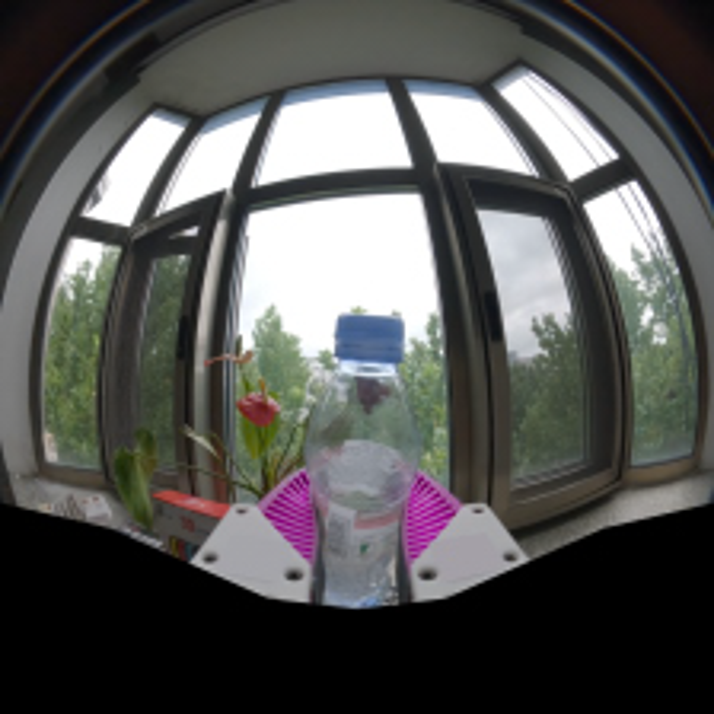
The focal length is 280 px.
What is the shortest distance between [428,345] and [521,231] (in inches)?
21.73

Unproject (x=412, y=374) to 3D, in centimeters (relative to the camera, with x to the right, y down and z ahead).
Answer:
(14.6, 4.9, 72.7)

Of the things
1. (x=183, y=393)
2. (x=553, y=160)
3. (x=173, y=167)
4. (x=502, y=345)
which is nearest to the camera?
(x=502, y=345)

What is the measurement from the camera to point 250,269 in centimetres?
83.4

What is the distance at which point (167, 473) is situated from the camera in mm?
681

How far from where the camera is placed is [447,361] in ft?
2.293

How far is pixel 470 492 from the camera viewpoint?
2.040ft

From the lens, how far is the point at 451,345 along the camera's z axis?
0.699 metres

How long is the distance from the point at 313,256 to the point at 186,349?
470 millimetres

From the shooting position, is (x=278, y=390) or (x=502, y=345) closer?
(x=502, y=345)

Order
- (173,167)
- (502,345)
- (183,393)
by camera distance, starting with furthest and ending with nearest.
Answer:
(173,167) > (183,393) > (502,345)

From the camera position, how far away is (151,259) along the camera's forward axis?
0.864 metres

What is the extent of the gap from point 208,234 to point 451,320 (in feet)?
2.585

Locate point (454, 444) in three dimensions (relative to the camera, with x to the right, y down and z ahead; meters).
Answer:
(0.248, 0.226, 0.659)

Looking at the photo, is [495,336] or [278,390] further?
[278,390]

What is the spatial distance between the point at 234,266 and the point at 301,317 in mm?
303

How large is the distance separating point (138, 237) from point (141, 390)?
666mm

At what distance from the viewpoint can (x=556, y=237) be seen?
747 mm

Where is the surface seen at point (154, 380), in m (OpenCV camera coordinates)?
(-0.690, 0.085, 0.760)

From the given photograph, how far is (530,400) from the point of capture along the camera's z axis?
2.245 feet

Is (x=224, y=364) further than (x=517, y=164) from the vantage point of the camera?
No

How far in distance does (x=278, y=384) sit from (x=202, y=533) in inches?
18.35

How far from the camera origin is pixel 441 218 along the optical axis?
0.758 metres
